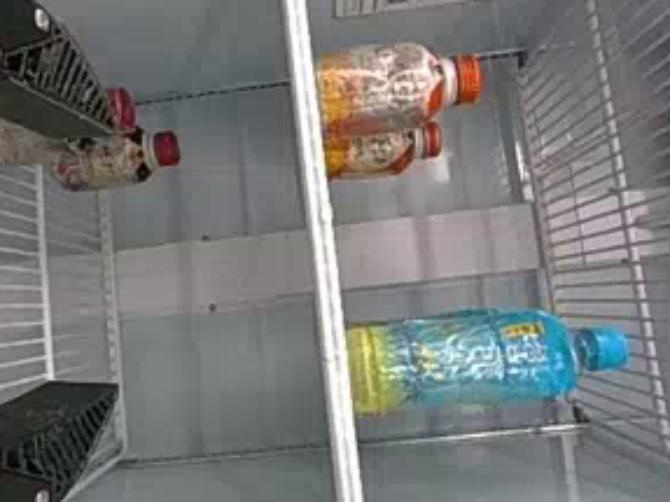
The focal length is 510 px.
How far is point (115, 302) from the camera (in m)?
0.66
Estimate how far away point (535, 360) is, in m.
0.35
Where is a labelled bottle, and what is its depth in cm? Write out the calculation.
Position in the image: (388, 85)
Edges: (395, 44), (405, 130)
Span in pixels = sqrt((405 - 395)^2 + (130 - 44)^2) = 87 px
Real span: about 6.4 cm
Distance from the camera = focal length * real span / span in pixels = 510 * 6.4 / 87 = 37.5 cm
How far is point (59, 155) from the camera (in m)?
0.42
